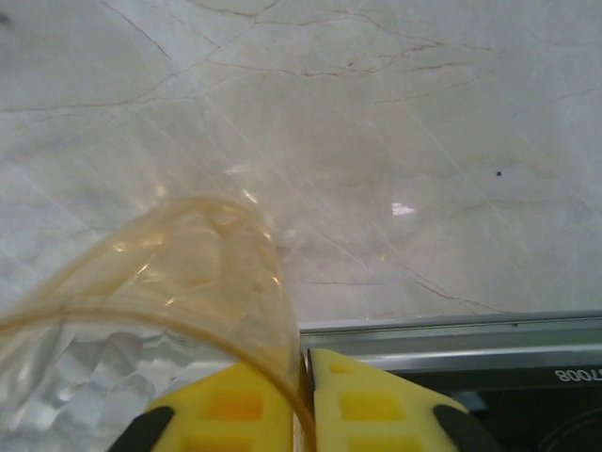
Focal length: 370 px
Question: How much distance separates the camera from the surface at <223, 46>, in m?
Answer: 0.114 metres

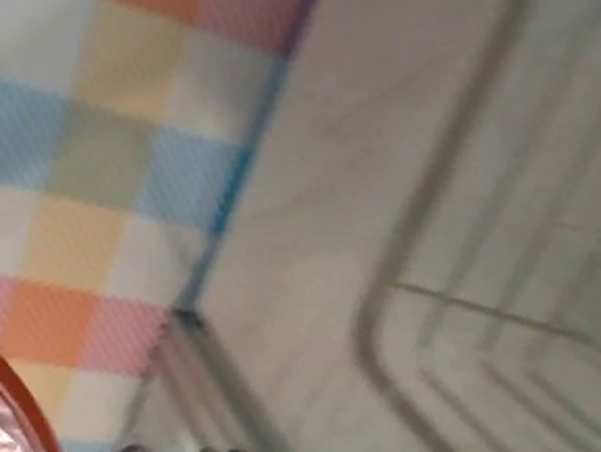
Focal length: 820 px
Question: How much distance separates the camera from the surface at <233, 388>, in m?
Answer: 0.675 metres

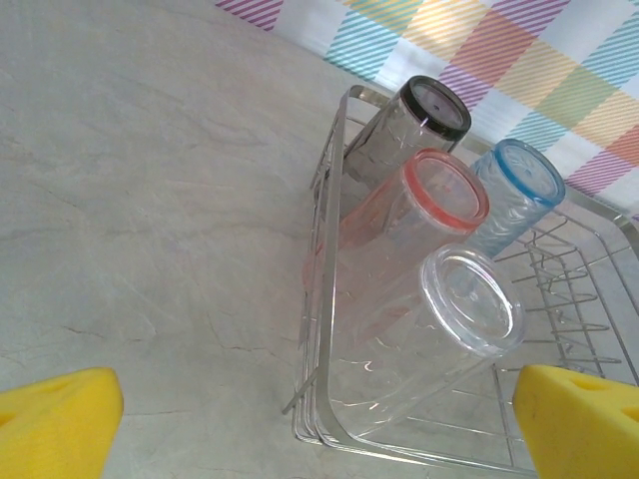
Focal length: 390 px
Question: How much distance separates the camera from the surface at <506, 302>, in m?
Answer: 0.206 metres

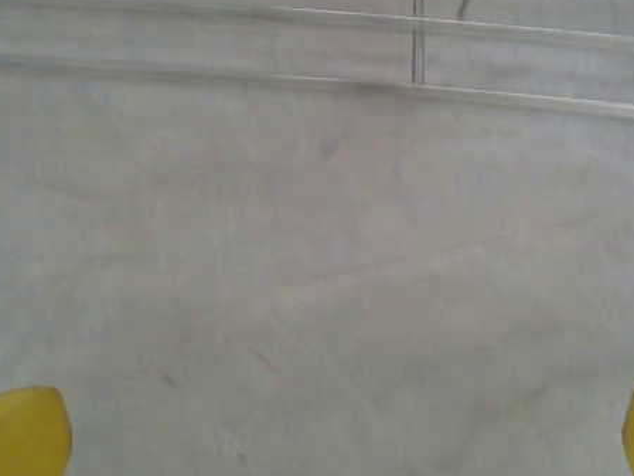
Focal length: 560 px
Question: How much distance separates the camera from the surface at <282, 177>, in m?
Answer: 0.181 metres

